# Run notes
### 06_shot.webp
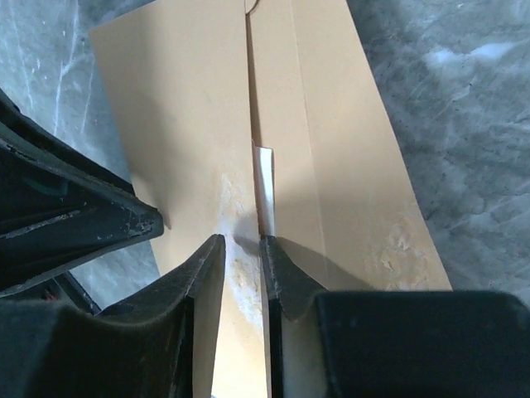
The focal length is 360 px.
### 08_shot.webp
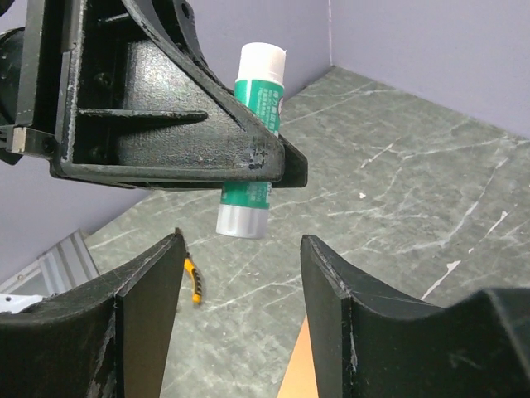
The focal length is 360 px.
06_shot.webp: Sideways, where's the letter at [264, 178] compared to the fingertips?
Right: 0.9 cm.
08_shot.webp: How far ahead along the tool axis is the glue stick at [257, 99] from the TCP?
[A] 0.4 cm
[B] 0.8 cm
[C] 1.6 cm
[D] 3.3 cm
[D] 3.3 cm
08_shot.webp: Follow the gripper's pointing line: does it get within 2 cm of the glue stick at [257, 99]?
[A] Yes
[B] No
[B] No
